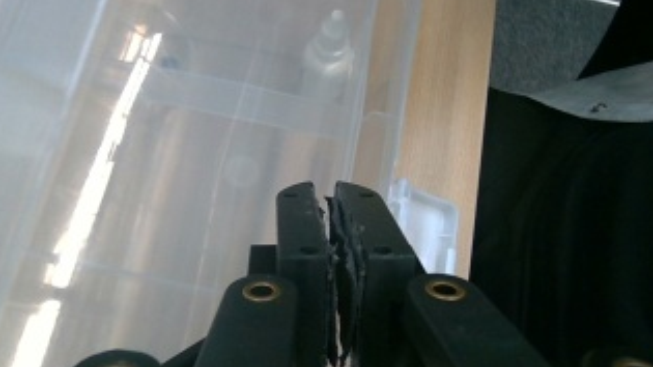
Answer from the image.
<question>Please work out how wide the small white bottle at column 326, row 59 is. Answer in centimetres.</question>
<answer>3.6 centimetres</answer>
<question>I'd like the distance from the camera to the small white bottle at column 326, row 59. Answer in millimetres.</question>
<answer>338 millimetres</answer>
